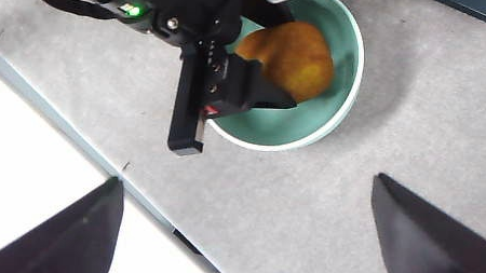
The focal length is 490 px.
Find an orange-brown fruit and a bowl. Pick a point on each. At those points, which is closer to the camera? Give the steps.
Orange-brown fruit: at (293, 51), depth ≈ 30.2 cm
Bowl: at (261, 130), depth ≈ 34.7 cm
Comparison: 30.2 < 34.7
Answer: orange-brown fruit
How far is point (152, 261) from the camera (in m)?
0.368
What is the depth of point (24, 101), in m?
0.466
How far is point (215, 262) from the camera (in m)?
0.350
